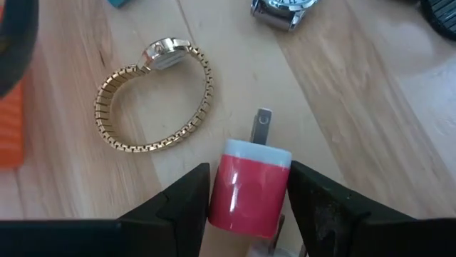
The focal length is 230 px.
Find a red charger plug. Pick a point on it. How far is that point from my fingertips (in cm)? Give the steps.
Where the fingertips would meet: pixel (250, 171), depth ≈ 11.0 cm
Red charger plug: pixel (249, 188), depth ≈ 8.6 cm
Forward = object depth − fingertip depth = 8.6 − 11.0 = -2.4 cm
Right of the fingertips ≈ -0.3 cm
Down from the fingertips ≈ 0.3 cm
Distance = √(forward² + right² + down²) = √((-2.4)² + (-0.3)² + 0.3²) = 2.4 cm
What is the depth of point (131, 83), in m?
0.131
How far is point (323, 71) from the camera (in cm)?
12.3
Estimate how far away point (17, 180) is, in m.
0.127
